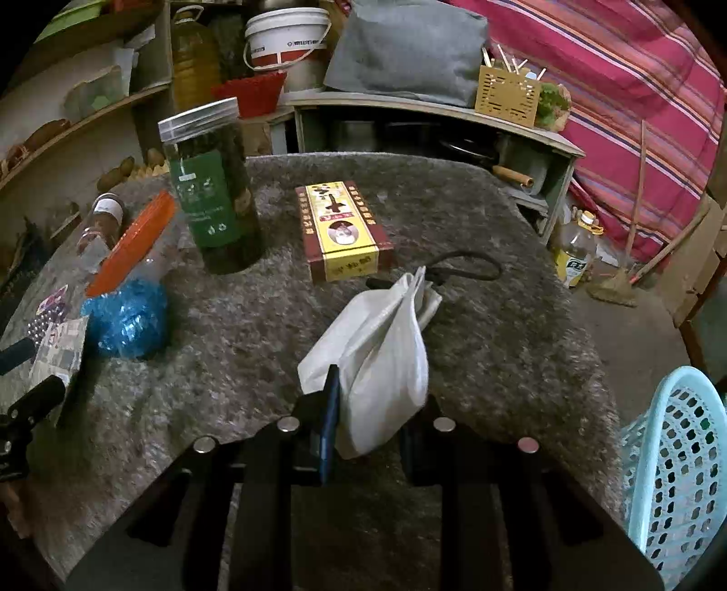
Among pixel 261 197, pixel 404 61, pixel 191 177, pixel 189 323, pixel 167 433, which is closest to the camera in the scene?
pixel 167 433

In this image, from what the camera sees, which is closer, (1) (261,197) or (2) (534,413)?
(2) (534,413)

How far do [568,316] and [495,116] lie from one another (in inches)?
23.33

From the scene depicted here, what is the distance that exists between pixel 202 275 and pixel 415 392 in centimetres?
19.4

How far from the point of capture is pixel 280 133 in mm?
618

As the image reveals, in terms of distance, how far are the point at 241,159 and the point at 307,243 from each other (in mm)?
79

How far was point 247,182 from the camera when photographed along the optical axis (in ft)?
0.585

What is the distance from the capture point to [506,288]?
185 millimetres

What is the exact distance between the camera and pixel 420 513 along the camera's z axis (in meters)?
0.094

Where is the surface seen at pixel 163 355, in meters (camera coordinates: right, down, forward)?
(-0.133, 0.038, 0.147)

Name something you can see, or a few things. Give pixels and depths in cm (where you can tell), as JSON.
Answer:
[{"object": "green-labelled jar", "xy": [209, 196], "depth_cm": 15.7}, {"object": "crumpled white bag", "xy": [382, 337]}, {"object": "light blue basket", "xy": [673, 464]}, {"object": "grey table", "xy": [477, 318], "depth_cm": 16.8}]

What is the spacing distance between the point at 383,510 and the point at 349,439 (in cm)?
3.9

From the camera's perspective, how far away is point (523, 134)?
0.479 metres

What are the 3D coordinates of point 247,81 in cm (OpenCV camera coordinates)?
(-31.6, -58.7, 53.8)

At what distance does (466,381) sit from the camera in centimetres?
13.9

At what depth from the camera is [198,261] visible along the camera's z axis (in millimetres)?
213

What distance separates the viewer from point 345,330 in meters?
0.130

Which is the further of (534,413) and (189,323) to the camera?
(189,323)
